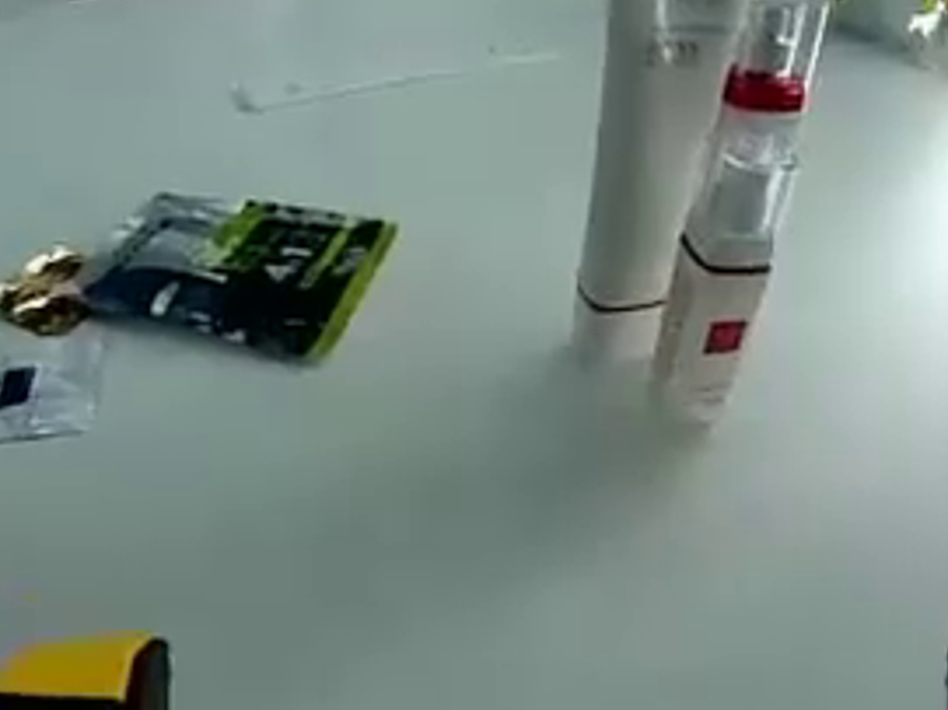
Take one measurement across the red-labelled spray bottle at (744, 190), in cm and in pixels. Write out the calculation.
True size ≈ 3.1 cm
Edge pixels: (701, 180), (789, 202)
Apparent size = √((789 − 701)² + (202 − 180)²) = 91 px
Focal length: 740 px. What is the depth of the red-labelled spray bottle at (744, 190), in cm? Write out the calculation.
Depth = focal length × true size / apparent size = 740 × 3.1 / 91 = 25.2 cm
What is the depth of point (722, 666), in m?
0.214
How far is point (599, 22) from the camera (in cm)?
78.4
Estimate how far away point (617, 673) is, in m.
0.210
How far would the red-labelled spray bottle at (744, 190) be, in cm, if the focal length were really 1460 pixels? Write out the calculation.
Depth = focal length × true size / apparent size = 1460 × 3.1 / 91 = 49.7 cm
